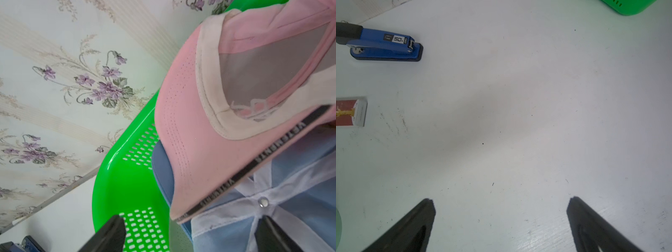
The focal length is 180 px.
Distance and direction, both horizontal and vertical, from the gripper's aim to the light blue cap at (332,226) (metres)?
0.086 m to the right, 0.013 m down
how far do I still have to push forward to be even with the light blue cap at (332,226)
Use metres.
~0.008 m
